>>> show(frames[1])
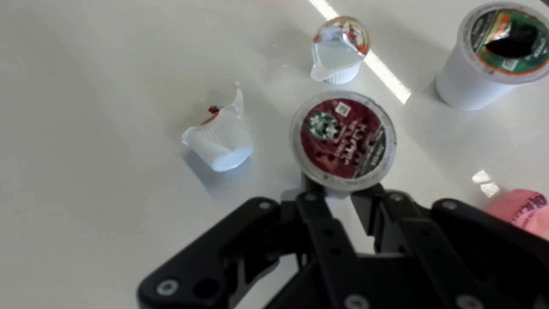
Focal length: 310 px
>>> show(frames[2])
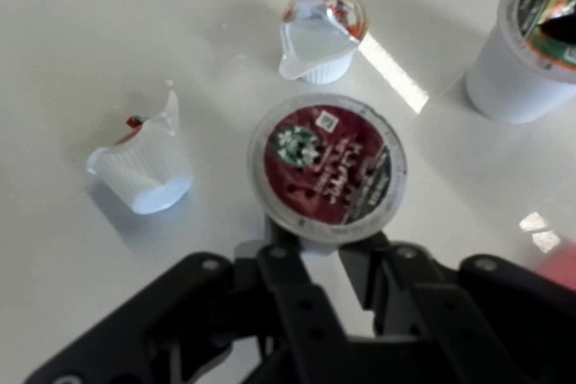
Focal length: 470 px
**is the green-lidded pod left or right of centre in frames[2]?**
right

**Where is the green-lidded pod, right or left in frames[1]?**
right

